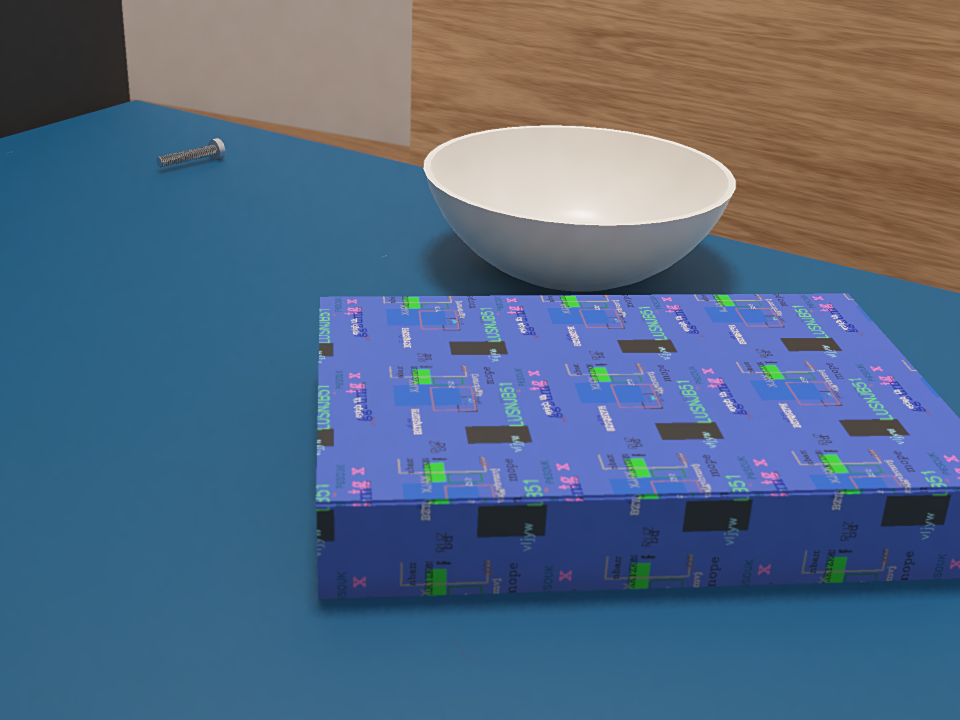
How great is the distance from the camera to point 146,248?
58.9 centimetres

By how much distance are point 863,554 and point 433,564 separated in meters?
0.126

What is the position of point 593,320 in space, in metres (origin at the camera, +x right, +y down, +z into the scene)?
(0.041, -0.014, 0.460)

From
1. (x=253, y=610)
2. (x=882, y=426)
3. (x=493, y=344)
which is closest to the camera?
(x=253, y=610)

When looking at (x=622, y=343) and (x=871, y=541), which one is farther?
(x=622, y=343)

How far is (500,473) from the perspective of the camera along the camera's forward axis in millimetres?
364

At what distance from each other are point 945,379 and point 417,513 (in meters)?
0.251

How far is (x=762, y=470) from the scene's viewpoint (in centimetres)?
37.1

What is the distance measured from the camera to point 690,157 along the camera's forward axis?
1.980 ft

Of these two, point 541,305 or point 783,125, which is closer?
point 541,305

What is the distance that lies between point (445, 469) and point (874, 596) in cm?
13.1

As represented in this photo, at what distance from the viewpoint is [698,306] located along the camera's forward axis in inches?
18.69

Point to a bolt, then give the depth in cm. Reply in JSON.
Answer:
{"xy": [194, 154], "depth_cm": 69.4}

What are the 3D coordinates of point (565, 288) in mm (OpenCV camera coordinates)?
(37, -31, 554)

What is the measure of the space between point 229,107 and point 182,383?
3358mm

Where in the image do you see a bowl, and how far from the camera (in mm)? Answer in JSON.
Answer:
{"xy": [577, 192], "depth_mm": 629}

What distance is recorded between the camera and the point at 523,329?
1.479 feet

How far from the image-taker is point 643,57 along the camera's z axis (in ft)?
3.192

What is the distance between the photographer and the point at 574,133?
24.81 inches
